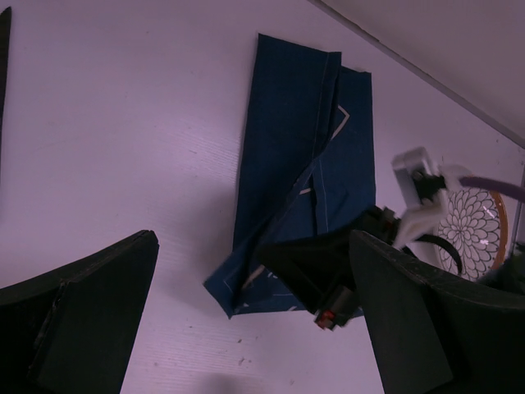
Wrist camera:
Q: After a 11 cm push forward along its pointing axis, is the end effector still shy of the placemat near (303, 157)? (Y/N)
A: Y
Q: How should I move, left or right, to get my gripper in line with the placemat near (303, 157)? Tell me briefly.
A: Right for the placemat near (303, 157).
